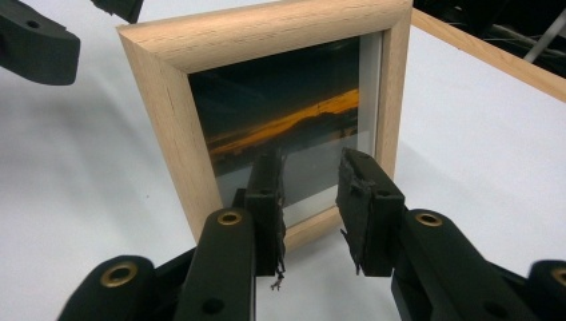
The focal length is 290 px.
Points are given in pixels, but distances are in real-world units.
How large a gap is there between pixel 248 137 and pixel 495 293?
76 millimetres

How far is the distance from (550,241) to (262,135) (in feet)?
0.69

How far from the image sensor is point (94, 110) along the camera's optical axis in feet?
0.74

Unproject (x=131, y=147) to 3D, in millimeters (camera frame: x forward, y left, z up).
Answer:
(208, 108, 9)

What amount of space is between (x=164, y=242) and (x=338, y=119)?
120 mm

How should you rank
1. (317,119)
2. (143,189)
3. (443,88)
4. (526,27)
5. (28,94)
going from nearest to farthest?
(317,119)
(143,189)
(28,94)
(443,88)
(526,27)

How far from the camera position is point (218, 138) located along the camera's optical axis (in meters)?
0.09

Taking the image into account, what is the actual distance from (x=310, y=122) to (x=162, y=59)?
0.06m

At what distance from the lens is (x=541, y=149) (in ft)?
0.80

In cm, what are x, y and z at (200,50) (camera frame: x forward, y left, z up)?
(7.6, 2.1, 2.9)

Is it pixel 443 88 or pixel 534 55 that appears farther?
pixel 534 55

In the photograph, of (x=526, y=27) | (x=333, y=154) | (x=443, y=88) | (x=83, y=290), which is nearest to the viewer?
(x=83, y=290)

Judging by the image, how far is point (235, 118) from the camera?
9.3cm

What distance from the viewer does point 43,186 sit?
0.18m

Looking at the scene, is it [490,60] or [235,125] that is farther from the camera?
[490,60]

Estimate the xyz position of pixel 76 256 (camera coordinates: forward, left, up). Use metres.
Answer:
(0.158, 0.113, -0.053)

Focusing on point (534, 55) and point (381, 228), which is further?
point (534, 55)

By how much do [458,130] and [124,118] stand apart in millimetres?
276

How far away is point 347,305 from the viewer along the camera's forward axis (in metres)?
0.15

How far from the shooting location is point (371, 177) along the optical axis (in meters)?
0.08

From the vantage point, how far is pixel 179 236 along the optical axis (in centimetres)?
17.1

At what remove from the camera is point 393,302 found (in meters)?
0.16

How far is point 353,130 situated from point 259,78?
64 mm
